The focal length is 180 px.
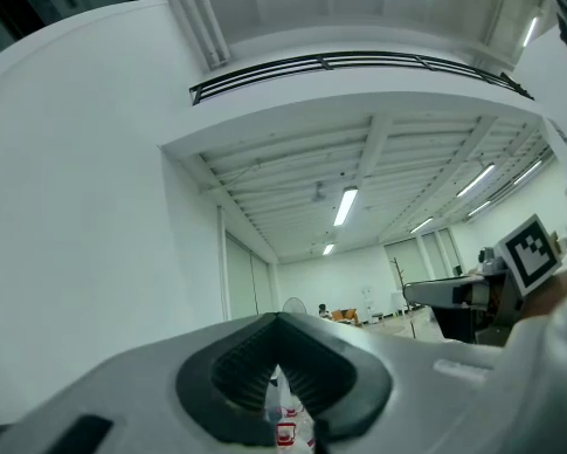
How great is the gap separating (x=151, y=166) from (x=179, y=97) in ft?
3.709

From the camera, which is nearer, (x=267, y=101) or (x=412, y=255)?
(x=267, y=101)

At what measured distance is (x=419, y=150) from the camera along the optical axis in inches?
83.05

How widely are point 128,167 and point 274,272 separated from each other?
4.927 metres

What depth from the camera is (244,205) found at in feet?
8.863

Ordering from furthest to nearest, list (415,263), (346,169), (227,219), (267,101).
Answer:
(415,263) > (227,219) > (346,169) > (267,101)

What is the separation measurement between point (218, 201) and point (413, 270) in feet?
20.886

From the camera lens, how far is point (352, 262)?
5.521 metres

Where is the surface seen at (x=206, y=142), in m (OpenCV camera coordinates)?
(-0.620, -0.696, 1.281)

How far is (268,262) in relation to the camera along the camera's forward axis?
17.542ft

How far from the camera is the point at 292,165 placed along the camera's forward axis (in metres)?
2.100

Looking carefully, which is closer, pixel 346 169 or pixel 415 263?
pixel 346 169

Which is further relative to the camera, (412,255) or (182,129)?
(412,255)

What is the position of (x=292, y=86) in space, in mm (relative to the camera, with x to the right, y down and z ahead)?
(88, -1125, 1196)

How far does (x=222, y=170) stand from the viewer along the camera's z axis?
6.380ft

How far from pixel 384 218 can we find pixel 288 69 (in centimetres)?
401.1

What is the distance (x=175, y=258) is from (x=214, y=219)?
3.016 feet

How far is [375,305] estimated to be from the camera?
4.979 meters

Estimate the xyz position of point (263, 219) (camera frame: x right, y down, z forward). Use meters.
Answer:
(-0.367, -0.143, 3.252)

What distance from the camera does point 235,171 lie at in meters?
2.002

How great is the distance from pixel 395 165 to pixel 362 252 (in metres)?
3.780

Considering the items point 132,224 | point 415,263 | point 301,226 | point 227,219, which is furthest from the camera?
point 415,263

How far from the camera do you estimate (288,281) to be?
556.6 centimetres
